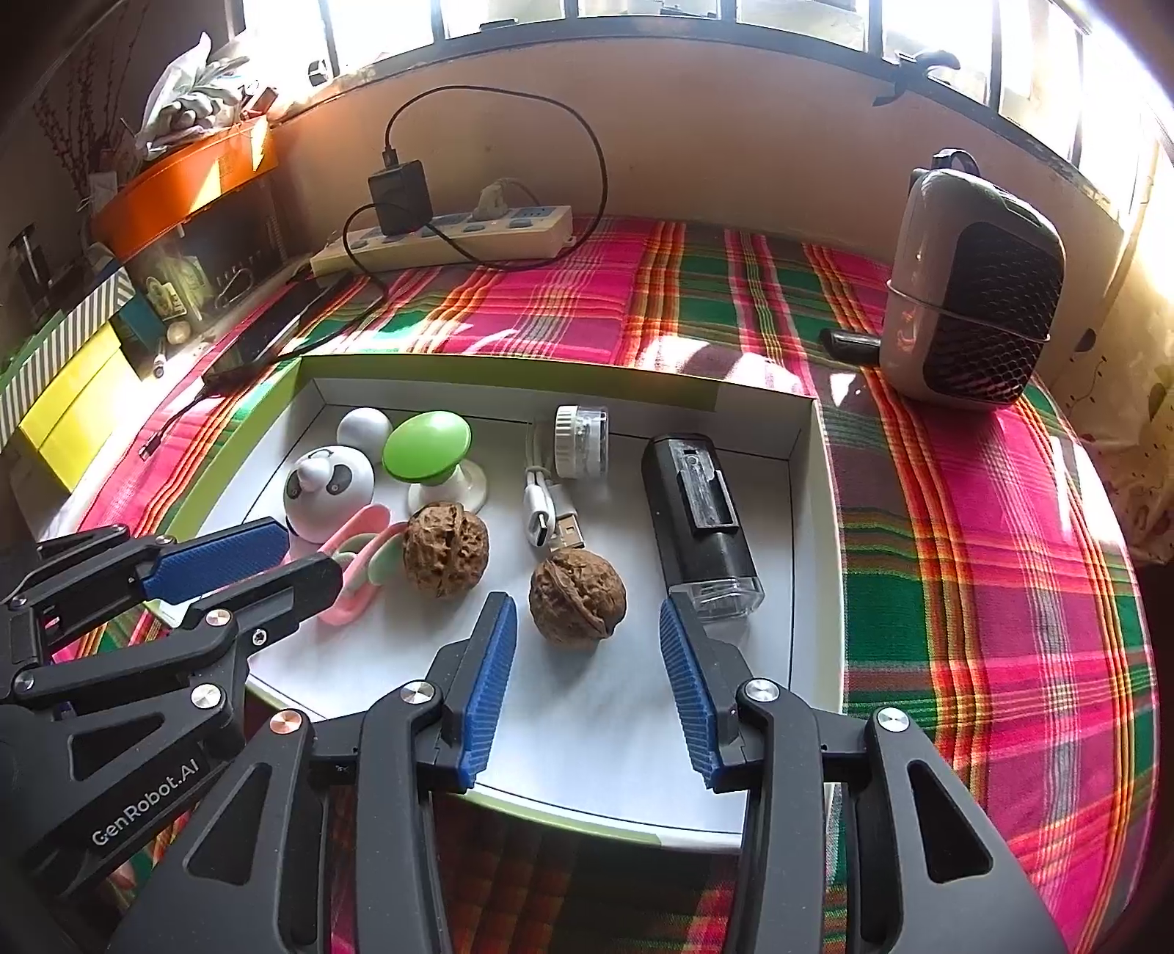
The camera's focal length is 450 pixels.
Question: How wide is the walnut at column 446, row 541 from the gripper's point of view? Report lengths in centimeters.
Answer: Looks like 2.7 cm.

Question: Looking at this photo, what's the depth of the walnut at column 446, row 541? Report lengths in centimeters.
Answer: Somewhere near 13.3 cm.

